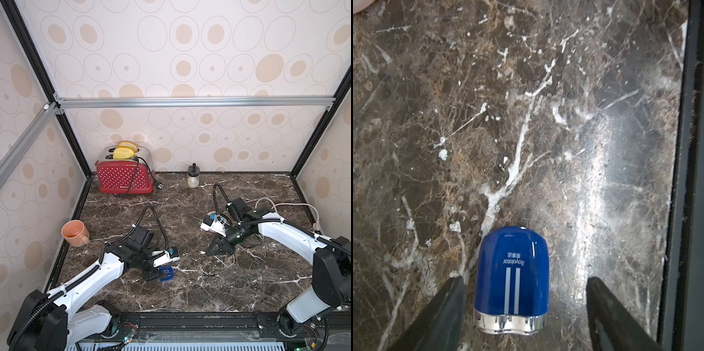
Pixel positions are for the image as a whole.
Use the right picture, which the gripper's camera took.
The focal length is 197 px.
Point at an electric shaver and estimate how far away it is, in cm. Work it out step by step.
Location: (512, 279)
Edges: (476, 279), (548, 281)
Span in pixels = √((548 - 476)² + (281 - 279)²) = 72 px
True span ≈ 5.4 cm
Depth = focal length × true span / span in pixels = 197 × 5.4 / 72 = 14.8 cm
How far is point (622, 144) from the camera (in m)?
0.193
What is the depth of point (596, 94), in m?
0.199
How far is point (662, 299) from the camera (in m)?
0.175
